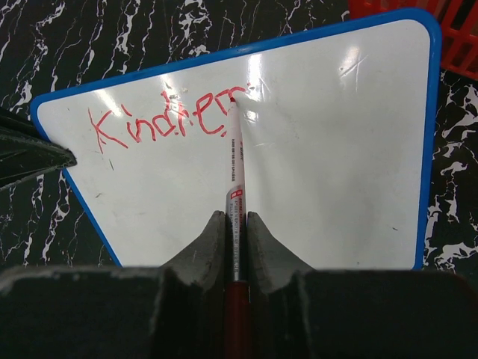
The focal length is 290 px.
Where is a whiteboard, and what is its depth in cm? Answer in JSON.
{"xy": [337, 99], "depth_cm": 19.0}
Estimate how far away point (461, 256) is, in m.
0.261
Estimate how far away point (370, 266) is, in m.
0.254
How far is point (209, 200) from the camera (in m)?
0.247
